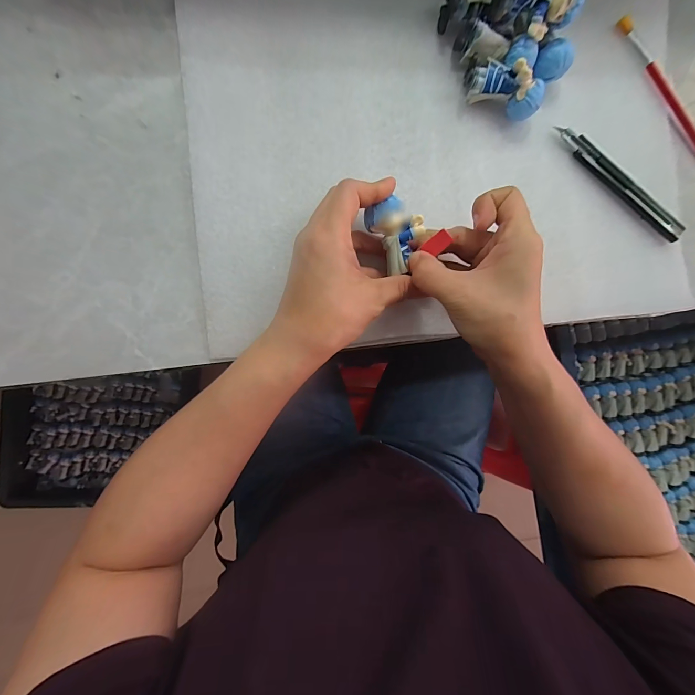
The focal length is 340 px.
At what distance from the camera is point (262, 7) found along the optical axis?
25.5 centimetres

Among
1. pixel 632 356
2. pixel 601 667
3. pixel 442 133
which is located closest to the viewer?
pixel 601 667

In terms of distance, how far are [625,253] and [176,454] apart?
38.5 cm

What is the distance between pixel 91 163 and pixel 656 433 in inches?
32.49

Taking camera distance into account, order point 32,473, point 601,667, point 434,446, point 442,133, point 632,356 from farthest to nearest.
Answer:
point 32,473, point 632,356, point 434,446, point 442,133, point 601,667

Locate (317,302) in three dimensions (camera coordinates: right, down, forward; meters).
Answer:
(-0.018, -0.027, 0.198)

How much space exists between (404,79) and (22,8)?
0.28 m

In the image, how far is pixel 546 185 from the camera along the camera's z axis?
283 mm

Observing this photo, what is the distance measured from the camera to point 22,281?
23.2 cm

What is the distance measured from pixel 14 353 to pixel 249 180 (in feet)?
0.66

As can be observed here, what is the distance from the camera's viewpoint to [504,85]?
259mm

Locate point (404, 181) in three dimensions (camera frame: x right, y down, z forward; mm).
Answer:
(45, -132, 268)

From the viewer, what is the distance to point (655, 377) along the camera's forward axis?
593mm

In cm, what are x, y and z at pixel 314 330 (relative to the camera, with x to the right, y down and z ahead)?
(-2.0, -1.0, 19.9)

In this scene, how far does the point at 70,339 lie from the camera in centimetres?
23.7

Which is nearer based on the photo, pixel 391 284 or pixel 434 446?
pixel 391 284

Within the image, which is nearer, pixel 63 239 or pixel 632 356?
pixel 63 239

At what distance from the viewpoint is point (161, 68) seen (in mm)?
249

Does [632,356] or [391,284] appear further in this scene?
[632,356]

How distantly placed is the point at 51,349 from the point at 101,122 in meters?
0.17

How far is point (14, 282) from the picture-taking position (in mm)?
231

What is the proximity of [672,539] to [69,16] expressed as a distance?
57.1 centimetres

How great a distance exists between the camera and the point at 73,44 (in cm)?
23.9
